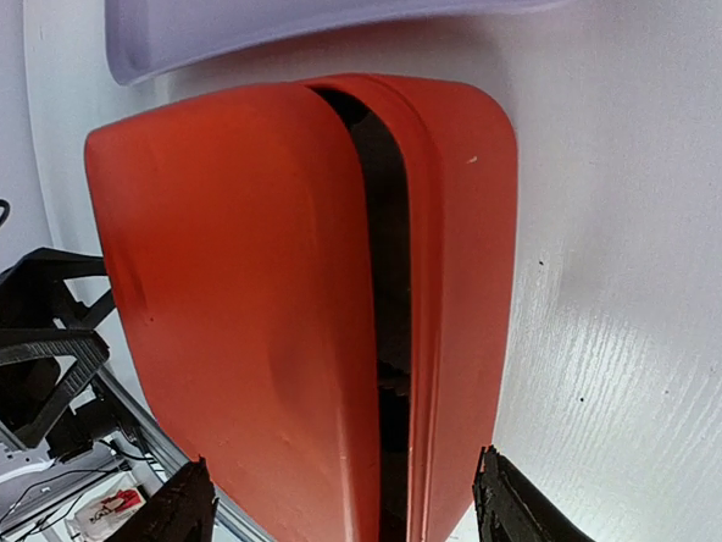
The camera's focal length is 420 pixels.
In the actual world, the lid near x=234, y=296 is how far from the point at x=351, y=292 (meters)?
0.040

Looking at this photo, what's the depth of the lid near x=234, y=296 (meters)?
0.113

How far is the point at x=568, y=407 from me, looking through this camera (meters)?
0.131

